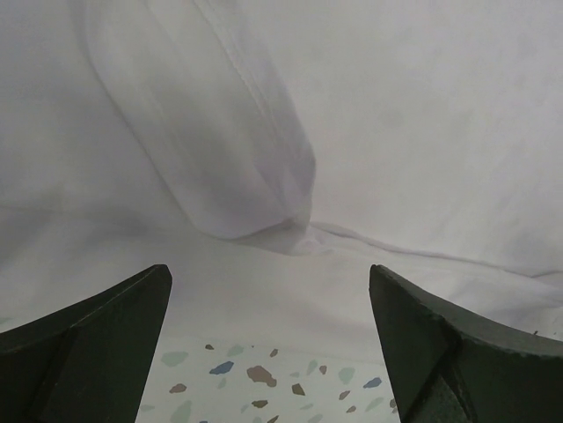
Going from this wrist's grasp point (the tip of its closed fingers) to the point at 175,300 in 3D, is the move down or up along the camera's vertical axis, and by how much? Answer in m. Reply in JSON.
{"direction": "down", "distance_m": 0.024}

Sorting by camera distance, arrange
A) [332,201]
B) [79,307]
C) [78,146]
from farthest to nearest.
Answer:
[332,201] > [78,146] > [79,307]

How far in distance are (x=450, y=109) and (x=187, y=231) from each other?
0.607ft

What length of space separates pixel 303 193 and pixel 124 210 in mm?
97

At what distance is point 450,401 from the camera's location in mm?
77

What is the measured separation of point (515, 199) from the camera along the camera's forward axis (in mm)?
290

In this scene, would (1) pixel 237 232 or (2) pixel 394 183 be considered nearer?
(1) pixel 237 232

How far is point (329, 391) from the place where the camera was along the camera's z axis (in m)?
0.280

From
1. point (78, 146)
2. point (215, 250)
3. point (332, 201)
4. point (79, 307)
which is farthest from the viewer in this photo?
point (332, 201)

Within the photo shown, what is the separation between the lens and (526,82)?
0.806 feet

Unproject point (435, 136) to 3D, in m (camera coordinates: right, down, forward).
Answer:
(0.100, -0.052, 0.229)

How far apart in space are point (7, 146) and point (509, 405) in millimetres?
183

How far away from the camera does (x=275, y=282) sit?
21.8 cm

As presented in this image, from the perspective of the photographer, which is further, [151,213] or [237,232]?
[237,232]

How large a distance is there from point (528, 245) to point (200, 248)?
0.310 metres

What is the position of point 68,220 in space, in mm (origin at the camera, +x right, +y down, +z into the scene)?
(-101, 3, 157)

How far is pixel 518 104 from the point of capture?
0.820 feet

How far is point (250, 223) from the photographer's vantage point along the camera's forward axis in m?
0.196

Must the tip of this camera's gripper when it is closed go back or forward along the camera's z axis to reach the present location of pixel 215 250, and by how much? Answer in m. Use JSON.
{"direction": "forward", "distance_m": 0.045}

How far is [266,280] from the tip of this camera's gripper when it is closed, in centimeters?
6.9

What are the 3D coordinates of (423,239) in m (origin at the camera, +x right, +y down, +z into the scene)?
(0.104, 0.019, 0.260)

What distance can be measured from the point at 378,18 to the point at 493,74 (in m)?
0.102

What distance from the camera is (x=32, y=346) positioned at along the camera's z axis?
67mm

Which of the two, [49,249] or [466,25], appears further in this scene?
[466,25]

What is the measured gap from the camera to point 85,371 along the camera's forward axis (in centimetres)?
8.4

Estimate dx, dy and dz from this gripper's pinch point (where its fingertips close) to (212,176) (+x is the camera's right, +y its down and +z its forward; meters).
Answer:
(-0.030, -0.044, 0.029)

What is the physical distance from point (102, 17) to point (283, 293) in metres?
0.173
